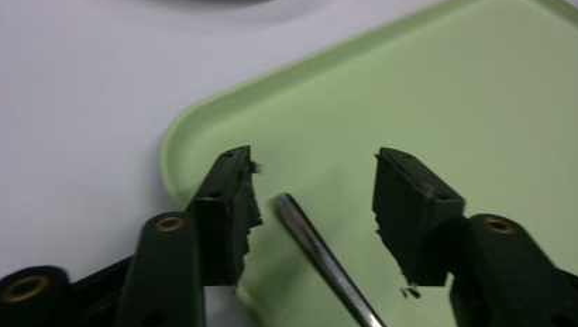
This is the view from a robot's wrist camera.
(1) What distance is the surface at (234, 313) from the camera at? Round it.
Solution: 11 cm.
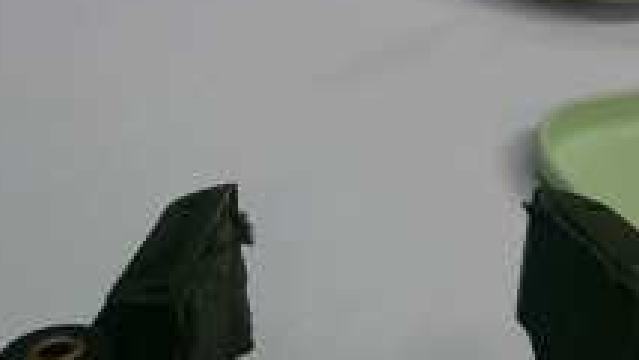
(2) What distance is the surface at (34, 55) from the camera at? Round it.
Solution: 28 cm.
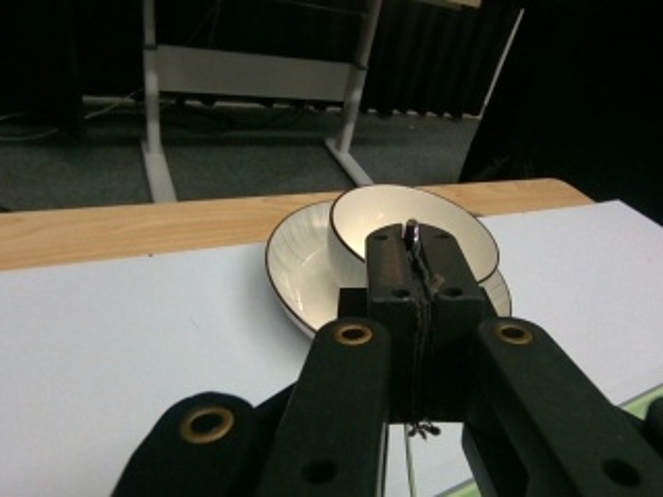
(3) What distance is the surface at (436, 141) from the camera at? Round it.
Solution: 232 cm.
